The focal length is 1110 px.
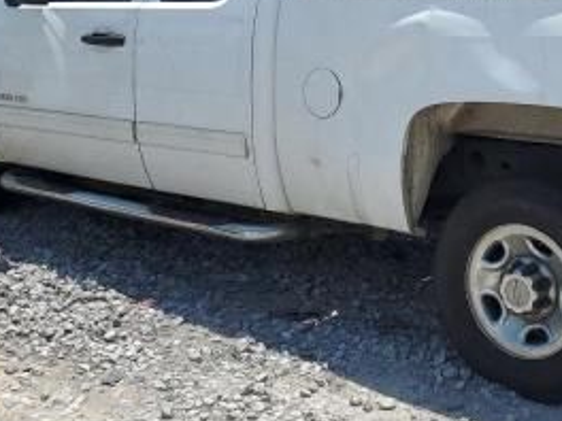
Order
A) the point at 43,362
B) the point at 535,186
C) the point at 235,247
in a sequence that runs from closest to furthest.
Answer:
the point at 535,186
the point at 43,362
the point at 235,247

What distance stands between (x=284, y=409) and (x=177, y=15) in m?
1.90

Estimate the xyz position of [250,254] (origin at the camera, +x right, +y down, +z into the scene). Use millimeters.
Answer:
(-158, 229, 6025)

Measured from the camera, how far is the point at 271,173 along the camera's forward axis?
481 cm

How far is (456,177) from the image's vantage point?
4.56 metres

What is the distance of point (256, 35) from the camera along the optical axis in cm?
473

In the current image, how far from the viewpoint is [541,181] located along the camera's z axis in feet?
13.2

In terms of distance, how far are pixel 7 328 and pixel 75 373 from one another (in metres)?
0.64

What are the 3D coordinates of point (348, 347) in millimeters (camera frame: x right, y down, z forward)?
(289, 578, 4756)

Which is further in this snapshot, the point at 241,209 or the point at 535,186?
the point at 241,209

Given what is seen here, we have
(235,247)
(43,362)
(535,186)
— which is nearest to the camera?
(535,186)

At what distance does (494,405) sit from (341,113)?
1279 mm

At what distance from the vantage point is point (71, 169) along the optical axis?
6019 millimetres

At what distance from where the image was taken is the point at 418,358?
460 cm

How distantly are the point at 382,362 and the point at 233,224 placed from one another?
0.98 meters

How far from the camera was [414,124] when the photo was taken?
168 inches

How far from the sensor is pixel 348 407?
423 centimetres

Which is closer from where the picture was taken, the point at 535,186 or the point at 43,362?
the point at 535,186

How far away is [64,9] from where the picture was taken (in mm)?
5684

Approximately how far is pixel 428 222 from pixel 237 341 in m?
0.97

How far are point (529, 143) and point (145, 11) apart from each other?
79.6 inches

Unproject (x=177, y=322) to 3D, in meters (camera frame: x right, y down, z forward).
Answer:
(-0.45, 0.49, 5.11)

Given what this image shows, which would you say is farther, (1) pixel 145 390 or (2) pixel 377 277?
(2) pixel 377 277
